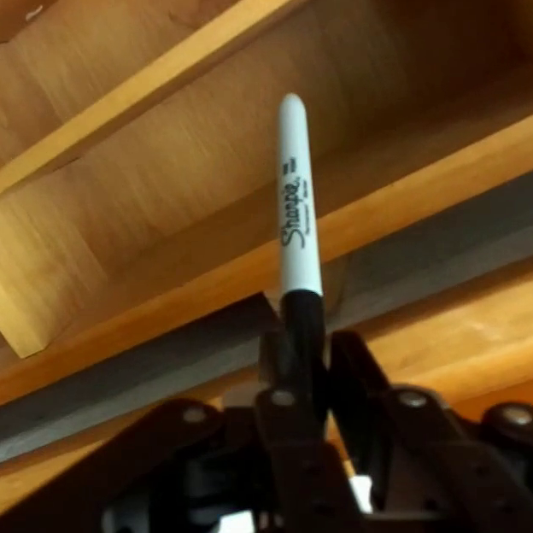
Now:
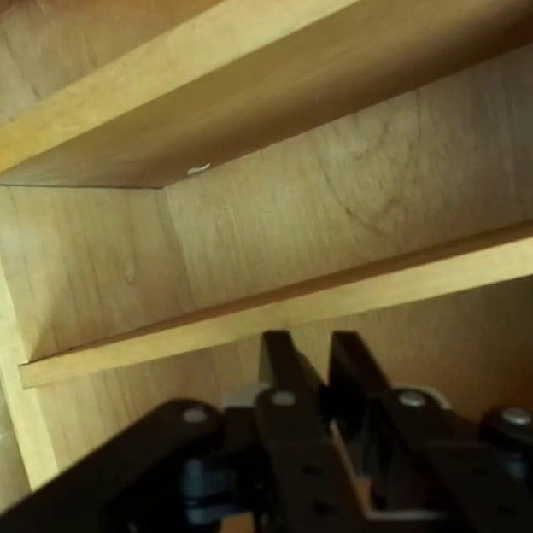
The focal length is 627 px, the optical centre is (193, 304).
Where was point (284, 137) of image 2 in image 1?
out of view
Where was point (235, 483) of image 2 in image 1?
on the gripper
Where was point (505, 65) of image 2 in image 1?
out of view
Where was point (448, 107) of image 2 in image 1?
out of view
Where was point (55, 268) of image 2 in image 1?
out of view
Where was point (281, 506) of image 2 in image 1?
on the gripper
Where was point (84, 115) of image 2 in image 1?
out of view
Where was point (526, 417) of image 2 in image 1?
on the gripper
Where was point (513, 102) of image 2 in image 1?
out of view
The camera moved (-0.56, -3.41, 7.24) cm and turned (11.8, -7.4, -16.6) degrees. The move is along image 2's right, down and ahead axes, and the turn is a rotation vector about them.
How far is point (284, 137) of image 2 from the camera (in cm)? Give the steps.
In image 1: out of view, so can't triangulate
Depth ≈ 32.2 cm
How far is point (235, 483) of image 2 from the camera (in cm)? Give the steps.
In image 1: it moves with the camera, so can't triangulate
Depth ≈ 12.2 cm
